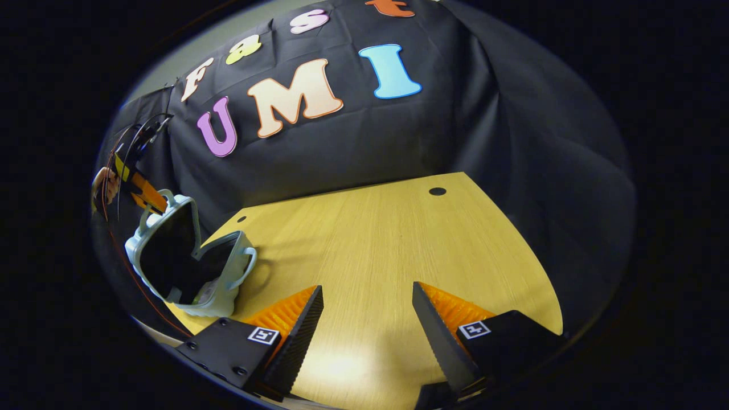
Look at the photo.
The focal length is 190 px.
Query: Checking: how far is the spot at (510,205) from the spot at (352,195), in m? Digits only.
Result: 0.767
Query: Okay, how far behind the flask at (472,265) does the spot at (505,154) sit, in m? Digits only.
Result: No flask visible
Query: What's the depth to the spot at (439,89), in m? Digits only.
Result: 0.495
